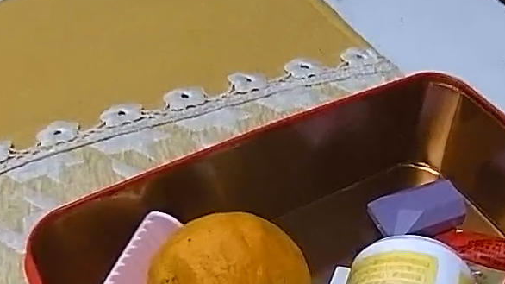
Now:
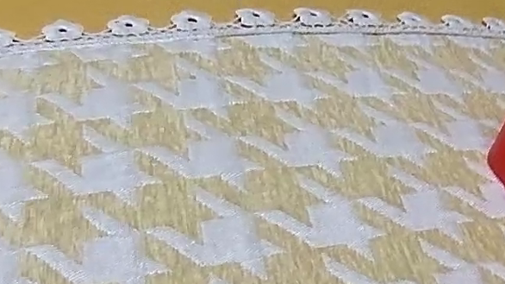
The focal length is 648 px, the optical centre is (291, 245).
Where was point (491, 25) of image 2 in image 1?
[178, 103]
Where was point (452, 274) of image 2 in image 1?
out of view
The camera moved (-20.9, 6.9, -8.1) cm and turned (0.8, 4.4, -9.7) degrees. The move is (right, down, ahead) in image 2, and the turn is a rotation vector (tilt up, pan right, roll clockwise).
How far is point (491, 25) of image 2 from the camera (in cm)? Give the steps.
Same point in image 1: (178, 103)
Lens distortion: too large to triangulate
Depth ≈ 41.1 cm
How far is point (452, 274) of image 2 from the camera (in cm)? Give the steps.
Same point in image 1: out of view, so can't triangulate
Depth ≈ 26.0 cm
